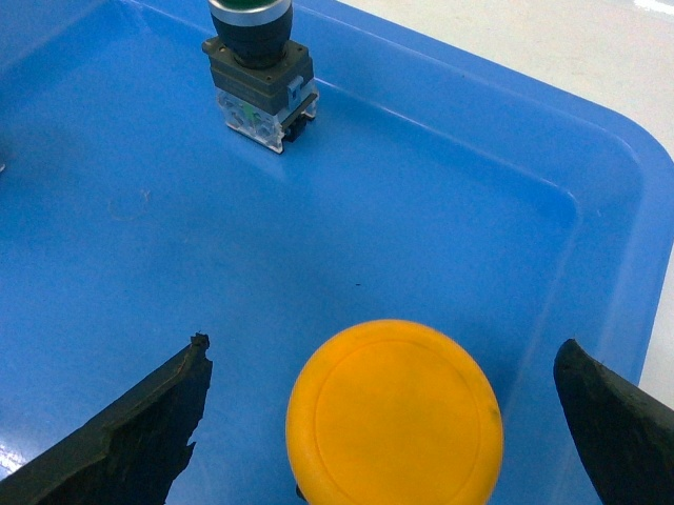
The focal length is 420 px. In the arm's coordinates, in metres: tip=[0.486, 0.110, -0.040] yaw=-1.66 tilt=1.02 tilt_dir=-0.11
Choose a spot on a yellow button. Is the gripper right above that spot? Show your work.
Yellow button: pixel (393, 411)
Where the gripper would land: (379, 359)
Gap right in the image: about 0.000 m
Gap up in the image: about -0.016 m
Image right, in the arm's axes = (cos(yaw), sin(yaw)) = (cos(-1.66), sin(-1.66)) = (-0.089, -0.996)
Image up, in the arm's axes = (-sin(yaw), cos(yaw)) = (0.996, -0.089)
Move = gap right * image right + gap up * image up = 0.000 * (-0.089, -0.996) + (-0.016) * (0.996, -0.089) = (-0.016, 0.001) m
Goal = tip + move = (0.486, 0.110) + (-0.016, 0.001) = (0.470, 0.111) m
Distance to move = sqrt((-0.016)^2 + 0.001^2) = 0.016 m
Lined up (within 0.02 m)? 0.016 < 0.02, so yes
